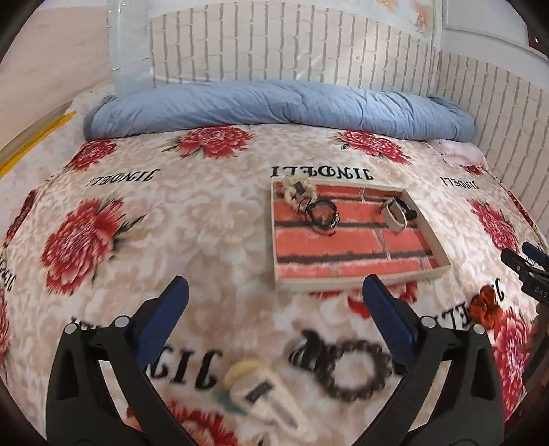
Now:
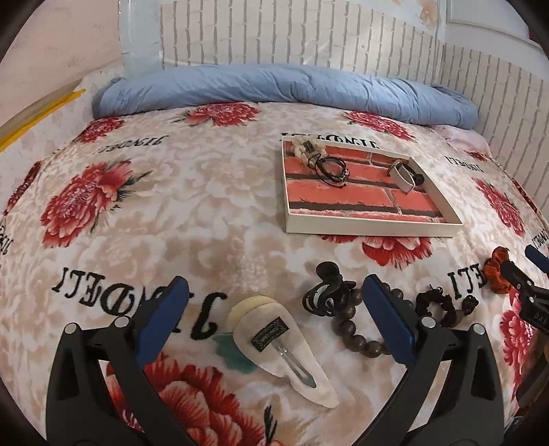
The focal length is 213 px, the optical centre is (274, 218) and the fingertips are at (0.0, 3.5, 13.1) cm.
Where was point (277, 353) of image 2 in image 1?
[265, 405]
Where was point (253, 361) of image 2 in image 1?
[247, 410]
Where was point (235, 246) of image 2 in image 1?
[227, 306]
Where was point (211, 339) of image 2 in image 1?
[212, 391]
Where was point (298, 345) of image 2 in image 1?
[282, 398]
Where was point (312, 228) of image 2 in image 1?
[299, 288]
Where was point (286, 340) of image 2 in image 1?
[273, 395]
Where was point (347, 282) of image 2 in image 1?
[327, 346]
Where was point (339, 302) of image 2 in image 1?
[320, 361]
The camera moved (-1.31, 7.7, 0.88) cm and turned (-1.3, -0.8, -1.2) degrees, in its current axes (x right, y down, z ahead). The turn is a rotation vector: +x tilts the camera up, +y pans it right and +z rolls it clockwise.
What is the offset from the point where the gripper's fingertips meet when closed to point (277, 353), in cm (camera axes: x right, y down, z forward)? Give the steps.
Match in image 1: (265, 405)
Lens distortion: too large to triangulate
Estimated depth ≈ 15.5 cm
Right of the camera ≈ 0.3 cm
Down from the camera ≈ 11.6 cm
From the fingertips = (right, down, depth) − fingertips = (0.3, 11.6, 15.5) − (0.0, 3.5, 13.1) = (0.3, 8.1, 2.4) cm
Between the fingers? no
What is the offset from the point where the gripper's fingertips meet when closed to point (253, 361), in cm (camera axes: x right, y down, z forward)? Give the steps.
Match in image 1: (247, 410)
Lens distortion: too large to triangulate
Estimated depth ≈ 14.7 cm
Right of the camera ≈ -1.8 cm
Down from the camera ≈ 11.9 cm
From the fingertips = (right, down, depth) − fingertips = (-1.8, 11.9, 14.7) − (0.0, 3.5, 13.1) = (-1.8, 8.4, 1.6) cm
Between the fingers? no
